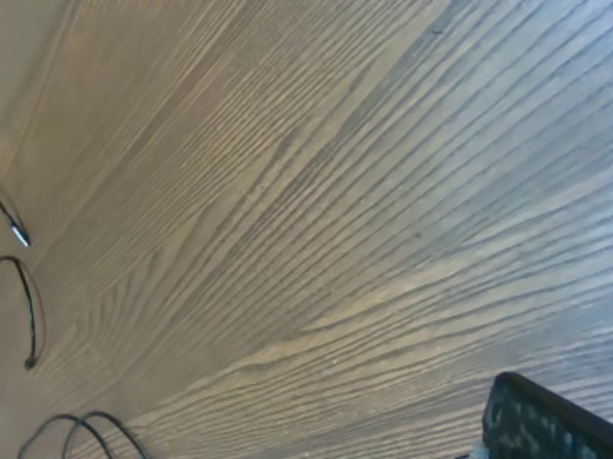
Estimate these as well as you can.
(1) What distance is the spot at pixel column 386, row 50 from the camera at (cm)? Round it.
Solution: Around 33 cm
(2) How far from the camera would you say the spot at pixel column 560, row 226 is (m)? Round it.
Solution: Around 0.30 m
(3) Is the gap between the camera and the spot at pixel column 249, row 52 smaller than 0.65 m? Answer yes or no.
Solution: Yes
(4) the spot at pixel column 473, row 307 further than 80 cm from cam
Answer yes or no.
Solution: No
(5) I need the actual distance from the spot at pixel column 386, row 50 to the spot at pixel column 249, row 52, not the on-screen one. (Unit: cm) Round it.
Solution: Around 11 cm
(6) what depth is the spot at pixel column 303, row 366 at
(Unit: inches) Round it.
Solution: Around 16 in
